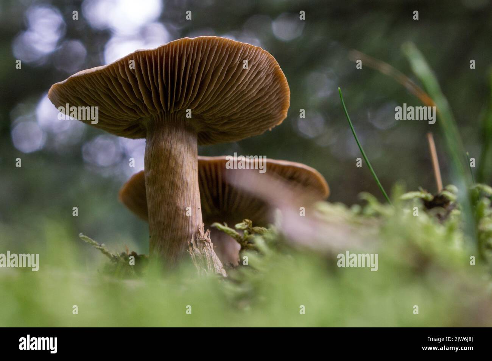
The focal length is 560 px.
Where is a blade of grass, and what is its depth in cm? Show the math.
Pixel: (447, 132)
Endpoints: (414, 44), (476, 238)
Size in the image = √((476 − 414)² + (238 − 44)²) = 204 px
Physical size ≈ 6.0 cm
Depth = focal length × physical size ÷ size in the image = 560 × 6.0 ÷ 204 = 16.5 cm
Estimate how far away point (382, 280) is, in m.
0.151
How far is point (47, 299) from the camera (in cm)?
14.6
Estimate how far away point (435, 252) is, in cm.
15.8
